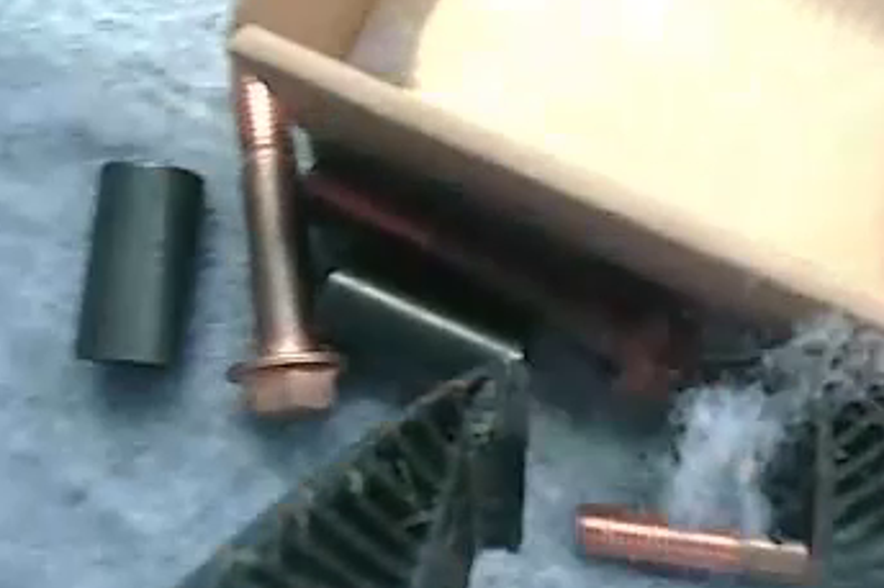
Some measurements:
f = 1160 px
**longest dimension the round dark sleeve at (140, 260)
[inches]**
Approx. 1.3 inches

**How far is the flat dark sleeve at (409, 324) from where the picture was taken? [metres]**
Approx. 0.194 metres

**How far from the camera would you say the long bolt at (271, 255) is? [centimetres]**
Approx. 20.0 centimetres

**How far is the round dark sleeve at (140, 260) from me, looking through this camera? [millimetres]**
Approx. 193 millimetres

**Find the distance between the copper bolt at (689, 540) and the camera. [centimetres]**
Approx. 19.5 centimetres

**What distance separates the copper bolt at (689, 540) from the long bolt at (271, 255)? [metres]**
Approx. 0.086 metres

